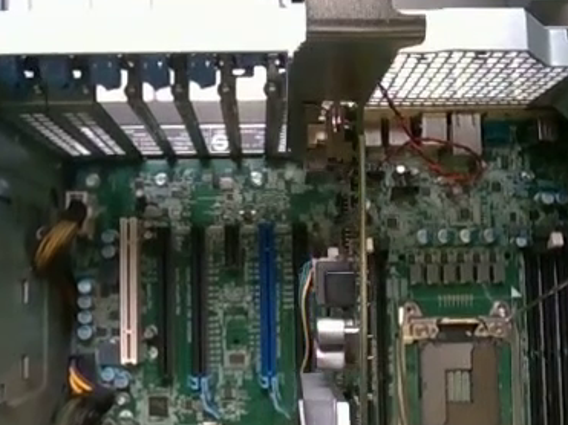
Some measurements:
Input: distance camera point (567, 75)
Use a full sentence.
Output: From where the picture was taken, point (567, 75) is about 304 millimetres away.
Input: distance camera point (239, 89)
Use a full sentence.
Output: From where the picture was taken, point (239, 89) is about 271 millimetres away.
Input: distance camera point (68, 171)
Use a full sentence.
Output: From where the picture was taken, point (68, 171) is about 369 millimetres away.
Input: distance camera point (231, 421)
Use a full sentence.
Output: From where the picture was taken, point (231, 421) is about 352 millimetres away.
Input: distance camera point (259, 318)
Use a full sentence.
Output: From where the picture was taken, point (259, 318) is about 362 millimetres away.
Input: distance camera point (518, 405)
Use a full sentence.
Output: From where the picture was taken, point (518, 405) is about 361 millimetres away.
